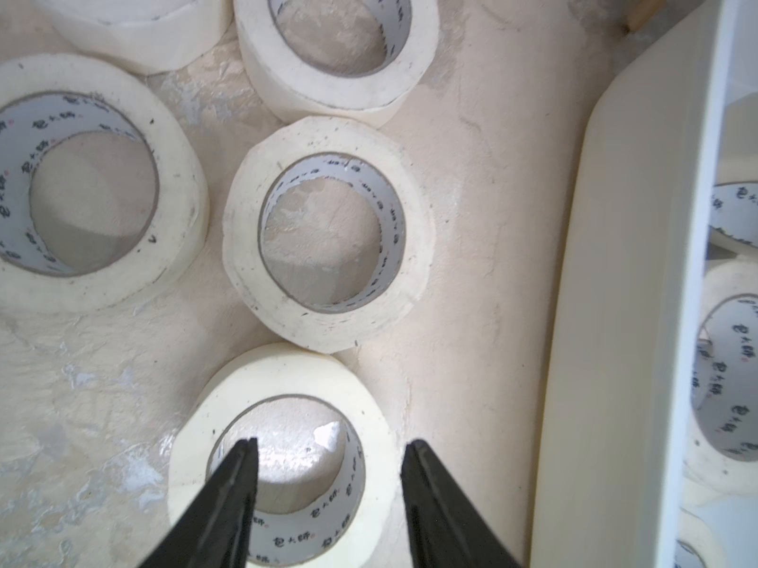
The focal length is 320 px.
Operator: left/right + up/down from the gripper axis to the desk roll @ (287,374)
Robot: 0.024 meters to the left and 0.026 meters down
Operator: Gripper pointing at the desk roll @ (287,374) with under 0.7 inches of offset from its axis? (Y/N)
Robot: N
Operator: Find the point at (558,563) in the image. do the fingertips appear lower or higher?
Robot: higher
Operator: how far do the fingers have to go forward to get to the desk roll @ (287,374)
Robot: 0.061 meters
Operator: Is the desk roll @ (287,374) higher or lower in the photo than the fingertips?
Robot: higher
